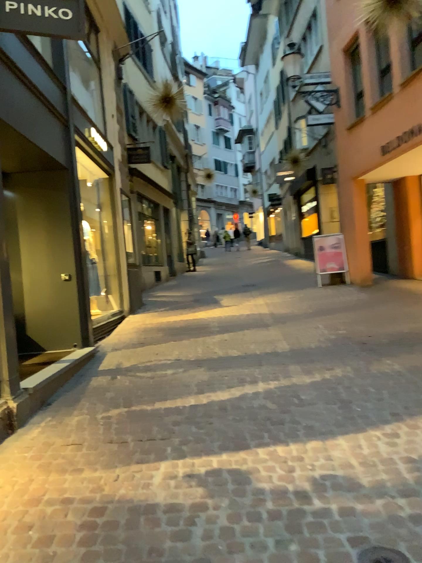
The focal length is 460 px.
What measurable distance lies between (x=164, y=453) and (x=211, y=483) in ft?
1.62

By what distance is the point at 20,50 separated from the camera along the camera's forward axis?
4.30 metres

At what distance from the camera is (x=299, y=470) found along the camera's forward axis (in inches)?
101

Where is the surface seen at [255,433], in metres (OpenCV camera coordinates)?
(0.30, 1.05, 3.10)

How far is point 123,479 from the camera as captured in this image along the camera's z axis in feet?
8.51

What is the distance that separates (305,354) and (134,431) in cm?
234

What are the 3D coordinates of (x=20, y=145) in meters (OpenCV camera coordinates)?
(-1.90, -1.30, 4.64)

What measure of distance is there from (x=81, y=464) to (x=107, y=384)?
1.58 metres

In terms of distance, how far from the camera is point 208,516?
7.19ft

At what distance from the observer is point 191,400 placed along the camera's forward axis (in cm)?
384

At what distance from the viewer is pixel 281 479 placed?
2.48 meters

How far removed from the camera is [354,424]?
10.2ft

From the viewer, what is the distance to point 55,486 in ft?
8.44

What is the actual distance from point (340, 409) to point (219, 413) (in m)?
0.89

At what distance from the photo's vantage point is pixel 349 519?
2.10 metres

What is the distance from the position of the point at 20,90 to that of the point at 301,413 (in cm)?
372

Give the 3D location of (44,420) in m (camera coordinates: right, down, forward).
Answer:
(-1.28, 1.11, 3.57)
